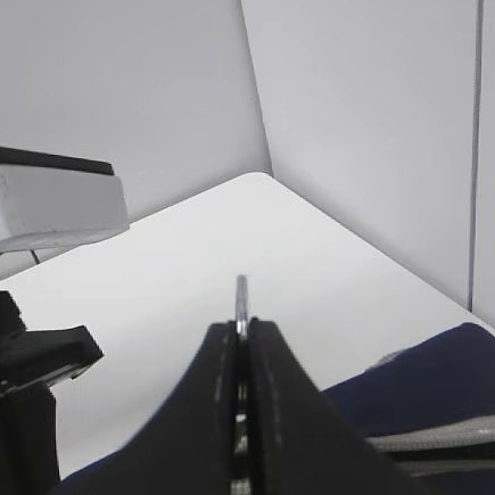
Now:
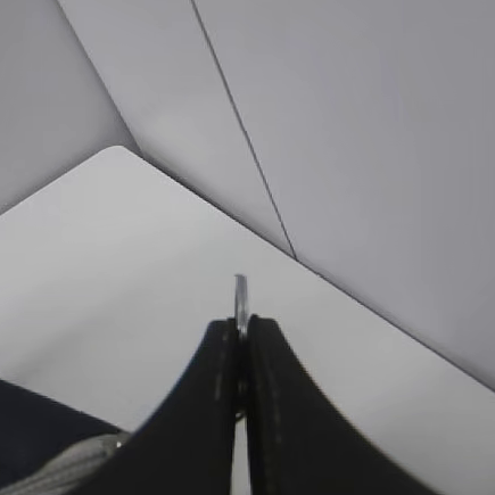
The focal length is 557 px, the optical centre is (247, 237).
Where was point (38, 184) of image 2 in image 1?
[180, 194]
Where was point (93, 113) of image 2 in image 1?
[240, 140]
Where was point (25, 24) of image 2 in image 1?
[211, 56]
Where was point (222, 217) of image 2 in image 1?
[383, 258]
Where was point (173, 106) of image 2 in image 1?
[366, 157]
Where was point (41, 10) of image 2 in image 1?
[226, 46]
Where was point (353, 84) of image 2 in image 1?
out of view
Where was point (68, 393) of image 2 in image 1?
hidden
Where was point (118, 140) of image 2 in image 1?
[253, 167]
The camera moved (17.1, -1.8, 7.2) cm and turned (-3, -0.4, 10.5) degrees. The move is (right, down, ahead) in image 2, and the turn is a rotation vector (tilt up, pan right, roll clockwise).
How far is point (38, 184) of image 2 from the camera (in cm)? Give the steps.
In image 1: (180, 194)
Lens distortion: small
Without the rotation = (180, 194) rotated by (3, 0.4, -10.5) degrees = (174, 177)
Parallax in x = 174 - 38 = 136 px
Pixels from centre = 174 - 247 = -73 px
Depth = (focal length * move right - pixels from centre * move ahead) / parallax = (557 * 17.1 - (-73) * 7.2) / 136 = (9524.7 - (-525.6)) / 136 = 10050.3 / 136 = 73.9 cm
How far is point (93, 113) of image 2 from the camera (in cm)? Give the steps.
In image 1: (240, 140)
Lens distortion: small
Without the rotation = (240, 140) rotated by (3, 0.4, -10.5) degrees = (223, 112)
Parallax in x = 223 - 93 = 130 px
Pixels from centre = 223 - 247 = -24 px
Depth = (focal length * move right - pixels from centre * move ahead) / parallax = (557 * 17.1 - (-24) * 7.2) / 130 = (9524.7 - (-172.8)) / 130 = 9697.5 / 130 = 74.6 cm
